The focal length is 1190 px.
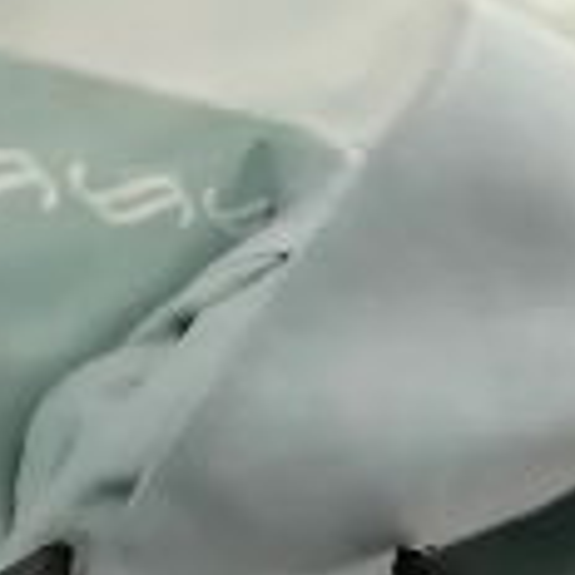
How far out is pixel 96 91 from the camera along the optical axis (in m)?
0.209

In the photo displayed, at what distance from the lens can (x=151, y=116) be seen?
0.220 metres

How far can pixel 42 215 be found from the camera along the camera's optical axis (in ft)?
0.665

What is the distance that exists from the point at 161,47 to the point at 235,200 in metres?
0.036

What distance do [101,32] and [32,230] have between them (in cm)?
3.6

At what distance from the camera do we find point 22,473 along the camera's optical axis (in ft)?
0.671

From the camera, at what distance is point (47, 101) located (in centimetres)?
20.1

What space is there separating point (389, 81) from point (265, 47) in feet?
0.139

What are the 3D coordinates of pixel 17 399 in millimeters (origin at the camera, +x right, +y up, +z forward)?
(-47, -19, 203)

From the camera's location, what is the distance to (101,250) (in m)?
0.214

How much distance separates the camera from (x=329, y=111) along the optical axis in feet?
0.849

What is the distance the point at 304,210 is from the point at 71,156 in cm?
6.0

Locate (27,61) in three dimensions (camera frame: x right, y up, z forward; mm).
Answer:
(-42, 37, 197)

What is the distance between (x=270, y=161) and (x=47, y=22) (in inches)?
2.46

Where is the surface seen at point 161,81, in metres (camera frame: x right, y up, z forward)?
(-0.023, 0.037, 0.220)

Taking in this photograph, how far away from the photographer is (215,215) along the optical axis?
0.236m

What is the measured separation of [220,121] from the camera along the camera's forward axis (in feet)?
0.767

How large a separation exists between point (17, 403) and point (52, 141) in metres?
0.045
